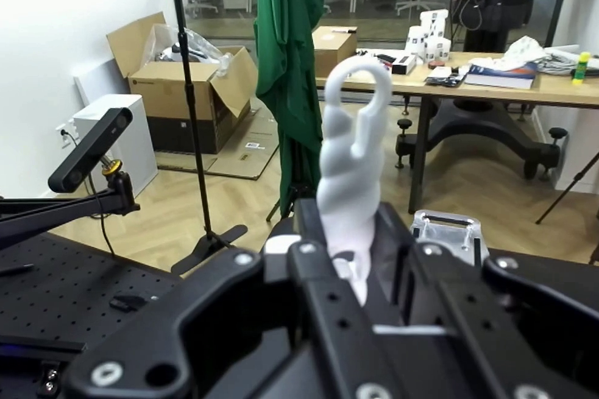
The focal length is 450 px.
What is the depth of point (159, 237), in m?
2.197
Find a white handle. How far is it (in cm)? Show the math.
Location: (350, 180)
Edge pixels: (321, 176), (379, 182)
Apparent size = √((379 − 321)² + (182 − 176)²) = 58 px
True size ≈ 2.1 cm
Distance from the camera = focal length × true size ÷ apparent size = 450 × 2.1 ÷ 58 = 16.3 cm
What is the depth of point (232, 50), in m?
3.181
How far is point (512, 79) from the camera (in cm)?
174.1
